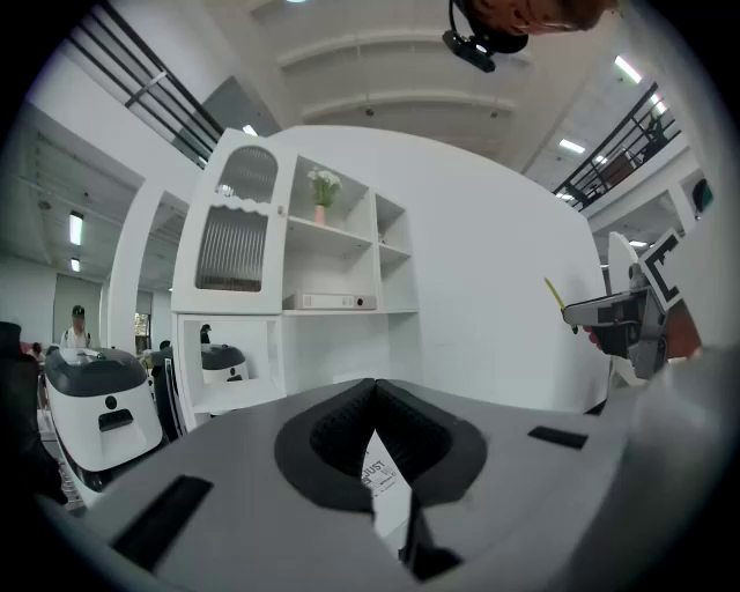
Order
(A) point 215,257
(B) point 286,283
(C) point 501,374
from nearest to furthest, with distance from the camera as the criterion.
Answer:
(A) point 215,257
(B) point 286,283
(C) point 501,374

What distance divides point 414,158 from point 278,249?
1512 millimetres

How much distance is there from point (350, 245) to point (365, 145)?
1.398 meters

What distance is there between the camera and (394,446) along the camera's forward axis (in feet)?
0.268

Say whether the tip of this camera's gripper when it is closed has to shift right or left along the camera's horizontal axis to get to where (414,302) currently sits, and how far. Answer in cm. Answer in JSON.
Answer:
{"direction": "right", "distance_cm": 22.4}

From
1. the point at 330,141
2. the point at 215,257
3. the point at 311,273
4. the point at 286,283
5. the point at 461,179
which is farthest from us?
the point at 330,141

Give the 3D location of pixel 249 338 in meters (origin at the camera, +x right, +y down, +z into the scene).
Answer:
(-1.052, 0.375, 1.299)

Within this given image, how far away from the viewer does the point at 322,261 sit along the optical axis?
0.851m

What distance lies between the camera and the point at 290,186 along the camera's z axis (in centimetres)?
52.1

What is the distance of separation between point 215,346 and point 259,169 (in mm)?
1155

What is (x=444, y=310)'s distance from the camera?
111.2cm

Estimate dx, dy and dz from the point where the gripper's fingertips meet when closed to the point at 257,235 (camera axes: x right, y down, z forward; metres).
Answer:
(-0.345, -0.228, 0.337)

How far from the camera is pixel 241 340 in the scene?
4.298 feet

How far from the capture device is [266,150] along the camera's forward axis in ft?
1.534

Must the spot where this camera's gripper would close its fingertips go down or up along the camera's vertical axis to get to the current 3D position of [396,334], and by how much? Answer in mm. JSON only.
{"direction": "down", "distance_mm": 190}

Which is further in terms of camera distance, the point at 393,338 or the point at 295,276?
the point at 393,338

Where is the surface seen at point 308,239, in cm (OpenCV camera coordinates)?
(-26.8, -23.0, 69.2)

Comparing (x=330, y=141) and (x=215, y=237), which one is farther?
(x=330, y=141)

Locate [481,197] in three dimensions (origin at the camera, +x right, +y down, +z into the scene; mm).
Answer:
(868, -775, 1151)

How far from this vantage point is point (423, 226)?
1214 mm

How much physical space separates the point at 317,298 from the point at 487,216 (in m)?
1.331

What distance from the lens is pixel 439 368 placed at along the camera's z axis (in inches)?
42.33

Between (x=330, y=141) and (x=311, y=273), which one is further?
(x=330, y=141)

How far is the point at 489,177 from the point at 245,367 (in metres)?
2.520

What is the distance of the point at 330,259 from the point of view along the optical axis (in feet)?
2.896

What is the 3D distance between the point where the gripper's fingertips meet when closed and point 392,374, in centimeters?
103.5

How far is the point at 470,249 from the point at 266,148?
1.268 m
